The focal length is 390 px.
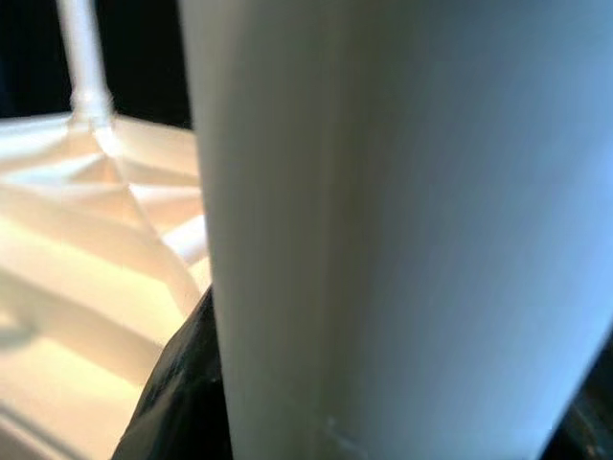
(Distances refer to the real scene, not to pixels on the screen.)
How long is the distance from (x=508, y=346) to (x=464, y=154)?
31mm

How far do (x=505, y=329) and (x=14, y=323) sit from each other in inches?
8.36

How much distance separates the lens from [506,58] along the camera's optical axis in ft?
0.14

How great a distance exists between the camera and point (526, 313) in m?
0.06

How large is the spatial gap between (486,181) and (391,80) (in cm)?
1.7

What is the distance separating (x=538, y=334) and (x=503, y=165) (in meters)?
0.03

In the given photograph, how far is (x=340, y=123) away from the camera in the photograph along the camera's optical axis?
0.144 feet

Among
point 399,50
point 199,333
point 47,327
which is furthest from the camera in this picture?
point 47,327

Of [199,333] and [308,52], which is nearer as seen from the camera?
[308,52]

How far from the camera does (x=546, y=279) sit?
0.05 m

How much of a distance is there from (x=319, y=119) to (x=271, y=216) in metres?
0.01

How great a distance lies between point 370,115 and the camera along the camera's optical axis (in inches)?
1.70

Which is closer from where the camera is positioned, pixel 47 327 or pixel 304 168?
pixel 304 168

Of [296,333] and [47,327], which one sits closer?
[296,333]

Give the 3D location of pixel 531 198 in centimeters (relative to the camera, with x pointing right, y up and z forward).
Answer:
(2.8, 0.3, 4.8)

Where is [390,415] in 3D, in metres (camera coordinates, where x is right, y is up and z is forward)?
(0.013, -0.029, 0.059)

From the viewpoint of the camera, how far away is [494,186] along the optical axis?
0.05 metres

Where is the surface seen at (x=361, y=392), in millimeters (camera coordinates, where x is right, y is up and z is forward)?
(8, -25, 57)

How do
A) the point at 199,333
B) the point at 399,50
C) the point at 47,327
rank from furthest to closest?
the point at 47,327 → the point at 199,333 → the point at 399,50

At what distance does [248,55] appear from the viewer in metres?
0.04

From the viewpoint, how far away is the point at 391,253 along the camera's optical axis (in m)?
0.05

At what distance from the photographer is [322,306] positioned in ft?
0.18

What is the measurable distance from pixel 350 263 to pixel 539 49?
1.28 inches
